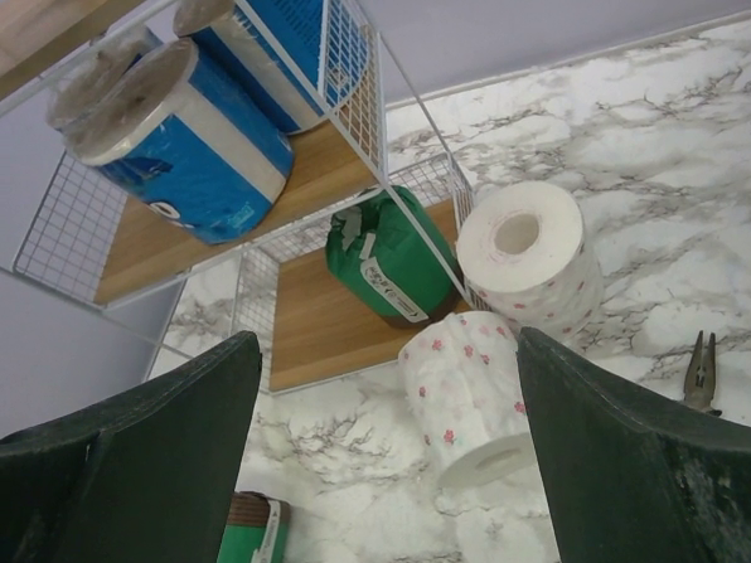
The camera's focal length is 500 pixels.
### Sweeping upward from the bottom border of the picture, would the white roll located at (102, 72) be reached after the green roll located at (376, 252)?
yes

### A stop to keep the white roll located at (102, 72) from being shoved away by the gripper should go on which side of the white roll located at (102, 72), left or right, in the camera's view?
left

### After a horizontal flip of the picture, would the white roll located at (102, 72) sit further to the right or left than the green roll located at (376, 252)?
right

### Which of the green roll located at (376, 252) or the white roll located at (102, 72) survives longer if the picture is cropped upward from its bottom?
the white roll

